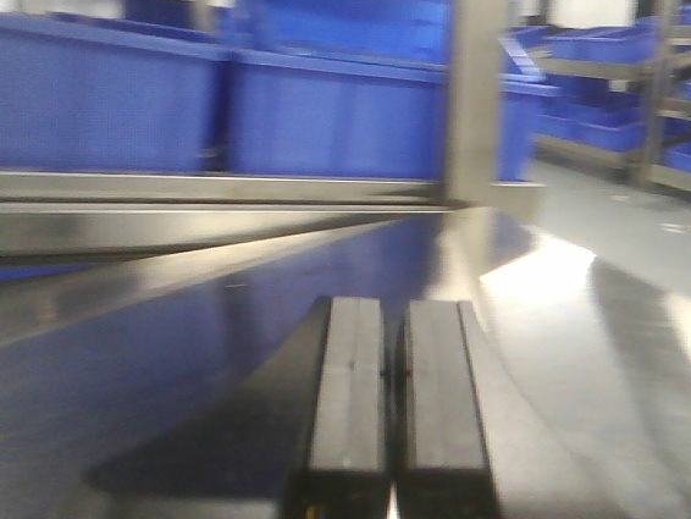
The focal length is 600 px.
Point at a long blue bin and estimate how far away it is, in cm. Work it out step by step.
Pixel: (95, 98)
Edges: (103, 168), (114, 31)
Span in the image = √((114 − 103)² + (168 − 31)²) = 137 px
Physical span ≈ 14.3 cm
Distance = focal length × physical span ÷ span in the image = 600 × 14.3 ÷ 137 = 62.6 cm
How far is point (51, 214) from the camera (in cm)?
56.4
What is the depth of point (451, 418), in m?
0.080
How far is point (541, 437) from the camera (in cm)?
7.7
